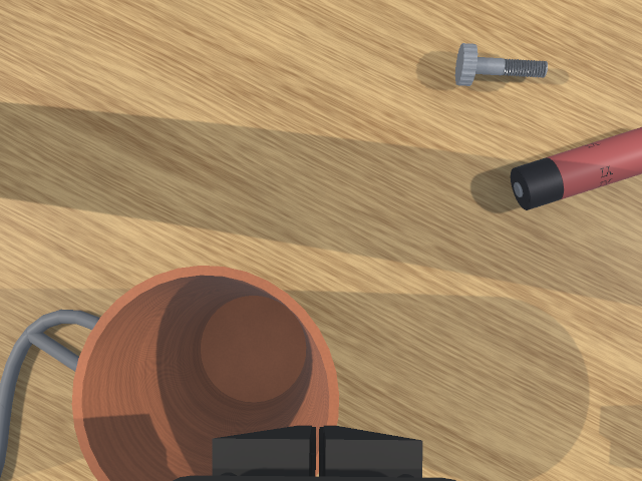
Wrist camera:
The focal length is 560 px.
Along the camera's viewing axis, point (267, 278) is 0.276 m out.
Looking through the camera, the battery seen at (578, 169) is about 0.253 m away.
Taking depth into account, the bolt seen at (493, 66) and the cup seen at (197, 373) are 0.199 m apart.
